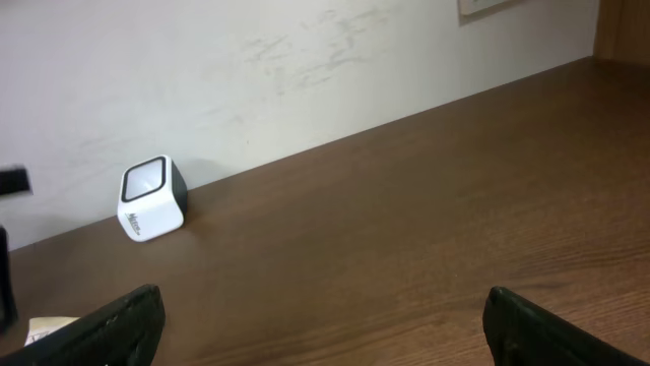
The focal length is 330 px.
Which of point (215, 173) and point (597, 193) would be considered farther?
point (215, 173)

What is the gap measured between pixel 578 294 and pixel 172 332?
1.201 ft

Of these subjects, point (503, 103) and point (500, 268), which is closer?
point (500, 268)

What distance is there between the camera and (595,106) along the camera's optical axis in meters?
0.460

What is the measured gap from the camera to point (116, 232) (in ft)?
1.908

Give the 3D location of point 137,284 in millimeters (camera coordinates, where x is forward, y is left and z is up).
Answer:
(429, 242, -134)

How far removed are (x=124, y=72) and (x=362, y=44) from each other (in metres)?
0.395

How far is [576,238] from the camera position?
0.944 feet

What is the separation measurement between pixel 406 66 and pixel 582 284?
43.5 centimetres

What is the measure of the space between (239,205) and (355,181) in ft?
0.627

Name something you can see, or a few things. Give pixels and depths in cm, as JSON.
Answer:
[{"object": "scanner", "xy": [152, 198], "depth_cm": 49.9}]

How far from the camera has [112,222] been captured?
2.060 ft

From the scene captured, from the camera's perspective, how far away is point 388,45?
0.557 metres

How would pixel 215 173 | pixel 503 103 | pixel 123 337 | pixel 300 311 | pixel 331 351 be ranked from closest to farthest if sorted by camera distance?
pixel 123 337 < pixel 331 351 < pixel 300 311 < pixel 503 103 < pixel 215 173

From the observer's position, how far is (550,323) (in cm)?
7.0

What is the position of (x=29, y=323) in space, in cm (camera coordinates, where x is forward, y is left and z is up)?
(41.7, 37.3, -18.1)

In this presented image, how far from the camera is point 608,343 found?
0.701ft

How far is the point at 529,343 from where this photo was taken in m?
0.075
